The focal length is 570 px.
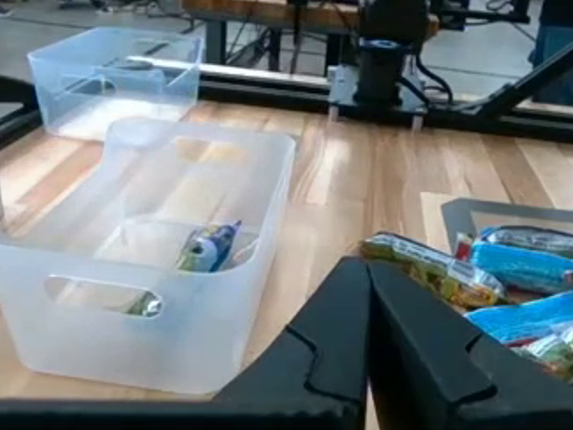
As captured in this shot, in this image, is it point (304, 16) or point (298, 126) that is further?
point (304, 16)

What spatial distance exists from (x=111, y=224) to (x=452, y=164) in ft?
1.21

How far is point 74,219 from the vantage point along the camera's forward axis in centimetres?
39.9

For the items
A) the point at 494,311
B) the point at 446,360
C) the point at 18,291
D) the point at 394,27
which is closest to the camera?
the point at 446,360

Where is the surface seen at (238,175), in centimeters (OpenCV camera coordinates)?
(-3.8, -3.3, 47.4)

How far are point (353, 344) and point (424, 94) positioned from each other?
719mm

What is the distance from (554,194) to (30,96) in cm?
57.4

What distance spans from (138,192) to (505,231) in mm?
289

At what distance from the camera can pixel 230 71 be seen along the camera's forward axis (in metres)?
0.82

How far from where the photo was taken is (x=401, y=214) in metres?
0.51

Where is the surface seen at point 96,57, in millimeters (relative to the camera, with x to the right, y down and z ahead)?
(-213, -179, 649)

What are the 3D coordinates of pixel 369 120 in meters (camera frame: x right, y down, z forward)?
(0.109, -0.123, 0.735)

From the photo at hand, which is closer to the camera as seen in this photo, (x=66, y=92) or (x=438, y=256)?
(x=438, y=256)

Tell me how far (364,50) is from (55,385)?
1.782ft

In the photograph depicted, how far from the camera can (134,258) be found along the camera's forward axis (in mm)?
428

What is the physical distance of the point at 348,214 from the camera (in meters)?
0.50

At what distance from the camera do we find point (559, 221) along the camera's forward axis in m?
0.51

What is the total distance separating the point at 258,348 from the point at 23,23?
4.47 m

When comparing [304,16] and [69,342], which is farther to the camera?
[304,16]

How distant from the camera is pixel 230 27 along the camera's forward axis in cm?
194.9

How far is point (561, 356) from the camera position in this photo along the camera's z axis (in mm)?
313

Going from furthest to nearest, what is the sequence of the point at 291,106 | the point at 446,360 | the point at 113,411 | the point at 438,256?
the point at 291,106 → the point at 438,256 → the point at 446,360 → the point at 113,411

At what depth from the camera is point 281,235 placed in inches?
18.19
